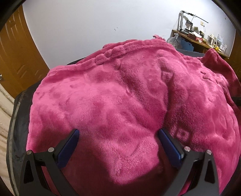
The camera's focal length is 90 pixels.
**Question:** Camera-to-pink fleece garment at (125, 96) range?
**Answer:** 11.9 centimetres

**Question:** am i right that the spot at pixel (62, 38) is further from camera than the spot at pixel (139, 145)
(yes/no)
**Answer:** yes

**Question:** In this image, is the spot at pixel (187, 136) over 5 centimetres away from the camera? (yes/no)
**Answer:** yes

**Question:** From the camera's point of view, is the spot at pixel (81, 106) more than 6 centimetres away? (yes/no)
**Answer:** yes

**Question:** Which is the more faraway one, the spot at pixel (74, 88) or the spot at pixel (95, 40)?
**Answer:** the spot at pixel (95, 40)

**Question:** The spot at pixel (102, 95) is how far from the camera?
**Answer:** 12.2 centimetres

